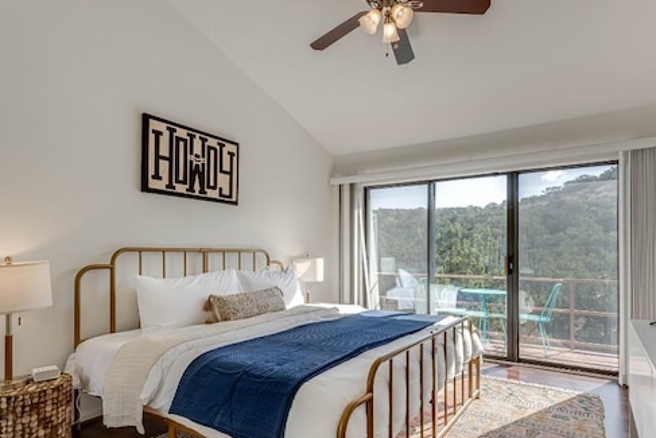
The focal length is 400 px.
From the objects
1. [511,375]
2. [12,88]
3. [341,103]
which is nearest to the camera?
[12,88]

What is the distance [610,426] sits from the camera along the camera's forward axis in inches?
95.3

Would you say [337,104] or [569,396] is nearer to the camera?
[569,396]

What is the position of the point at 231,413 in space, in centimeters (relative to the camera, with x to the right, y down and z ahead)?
(-41, 83, 169)

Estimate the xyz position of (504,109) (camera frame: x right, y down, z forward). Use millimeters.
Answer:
(1696, -1038, 3768)

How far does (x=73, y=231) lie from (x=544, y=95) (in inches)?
151

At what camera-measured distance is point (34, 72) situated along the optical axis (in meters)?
2.64

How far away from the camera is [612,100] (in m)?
3.35

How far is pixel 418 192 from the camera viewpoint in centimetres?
474

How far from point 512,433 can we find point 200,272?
2703 mm

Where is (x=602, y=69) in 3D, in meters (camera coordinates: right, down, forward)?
(2.17, -1.18, 3.07)

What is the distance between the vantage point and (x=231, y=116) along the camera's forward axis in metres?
3.91

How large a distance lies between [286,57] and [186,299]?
2.31m

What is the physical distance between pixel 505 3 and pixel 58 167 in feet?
10.3

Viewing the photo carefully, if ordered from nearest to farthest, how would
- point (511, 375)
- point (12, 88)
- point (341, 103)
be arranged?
point (12, 88) < point (511, 375) < point (341, 103)

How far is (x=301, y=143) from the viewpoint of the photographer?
4.79 meters

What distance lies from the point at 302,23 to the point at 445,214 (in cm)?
246

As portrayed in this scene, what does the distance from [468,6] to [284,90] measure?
2370mm

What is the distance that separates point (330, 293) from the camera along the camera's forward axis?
513cm

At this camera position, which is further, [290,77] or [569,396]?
[290,77]

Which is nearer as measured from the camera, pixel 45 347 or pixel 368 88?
pixel 45 347

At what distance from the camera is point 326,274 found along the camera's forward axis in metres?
5.10

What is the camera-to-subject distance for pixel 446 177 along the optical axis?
435 cm
